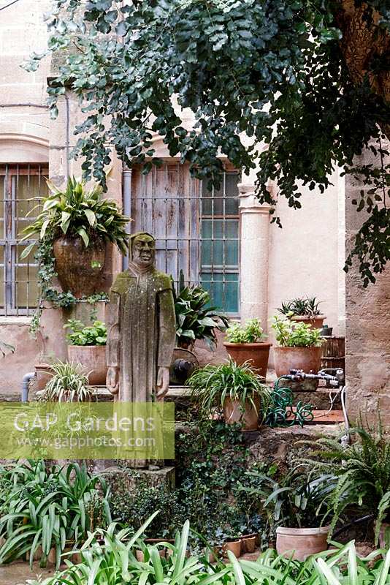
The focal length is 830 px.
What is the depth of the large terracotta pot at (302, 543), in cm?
517.6
